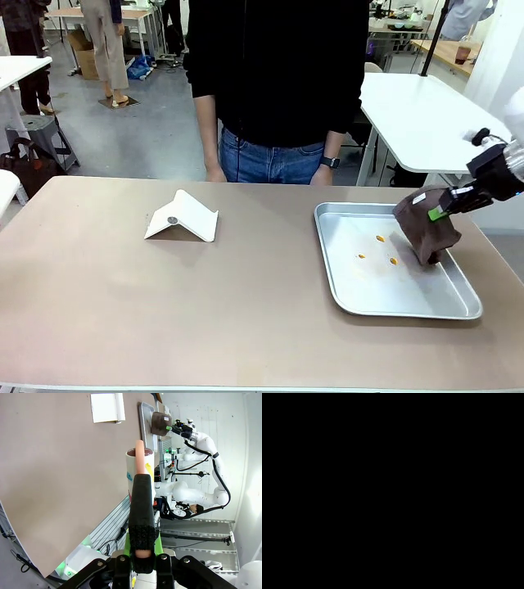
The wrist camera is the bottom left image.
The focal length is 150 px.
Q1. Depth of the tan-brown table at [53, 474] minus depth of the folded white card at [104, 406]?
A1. Around -106 millimetres, I think.

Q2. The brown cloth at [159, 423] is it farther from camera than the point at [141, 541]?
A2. yep

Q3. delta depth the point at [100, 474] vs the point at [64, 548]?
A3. Depth difference is 140 millimetres.

